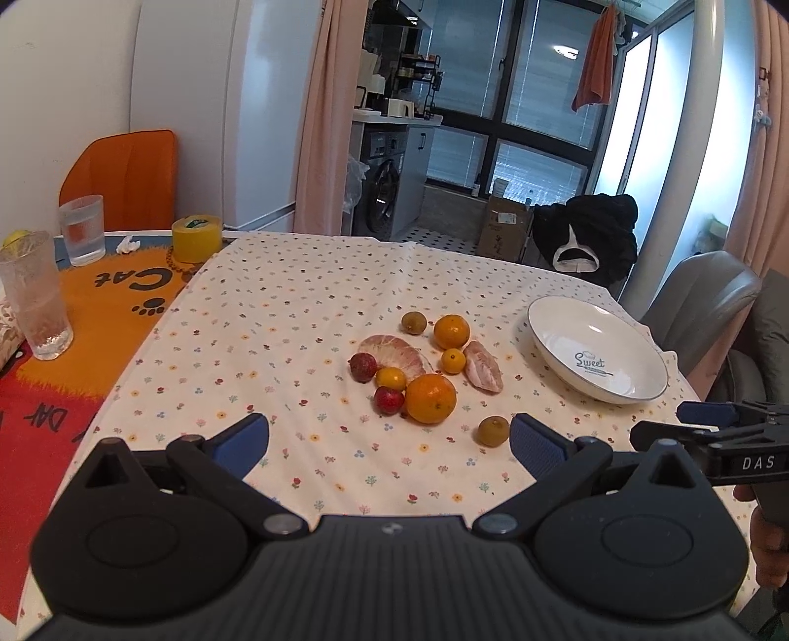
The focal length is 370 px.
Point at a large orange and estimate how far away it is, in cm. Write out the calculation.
Location: (431, 397)
Edges: (430, 373), (430, 424)
Span in pixels = 424 - 373 = 51 px
True span ~ 4.3 cm
Depth = focal length * true span / span in pixels = 370 * 4.3 / 51 = 31.2 cm
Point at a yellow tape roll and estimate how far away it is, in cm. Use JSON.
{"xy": [196, 234], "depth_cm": 46.5}
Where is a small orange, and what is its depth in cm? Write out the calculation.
Location: (450, 330)
Edges: (433, 332), (469, 332)
Span in pixels = 469 - 433 = 36 px
True span ~ 4.0 cm
Depth = focal length * true span / span in pixels = 370 * 4.0 / 36 = 41.1 cm
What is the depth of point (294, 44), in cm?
84.9
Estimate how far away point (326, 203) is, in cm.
131.5
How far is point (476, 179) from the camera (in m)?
2.732
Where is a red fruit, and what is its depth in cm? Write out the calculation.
Location: (387, 399)
Edges: (373, 396), (401, 406)
Span in pixels = sqrt((401 - 373)**2 + (406 - 396)**2) = 30 px
True span ~ 2.5 cm
Depth = focal length * true span / span in pixels = 370 * 2.5 / 30 = 30.8 cm
